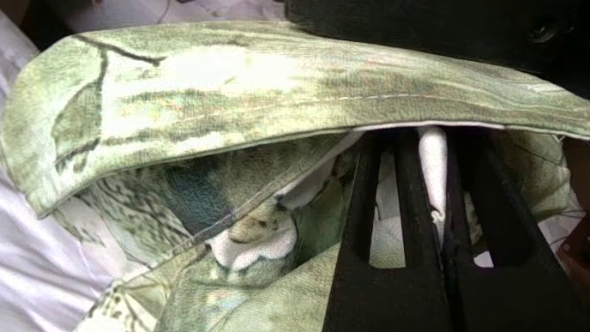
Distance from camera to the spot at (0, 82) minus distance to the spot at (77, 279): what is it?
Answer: 0.23 m
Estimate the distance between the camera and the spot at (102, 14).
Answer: 1.76 m
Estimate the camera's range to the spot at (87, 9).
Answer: 1.79 m
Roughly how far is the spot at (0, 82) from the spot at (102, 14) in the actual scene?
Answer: 0.98 m
